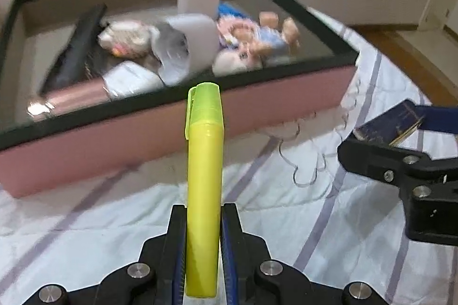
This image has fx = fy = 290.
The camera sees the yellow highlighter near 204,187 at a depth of 4 inches.
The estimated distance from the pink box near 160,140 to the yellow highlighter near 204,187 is 3 inches.
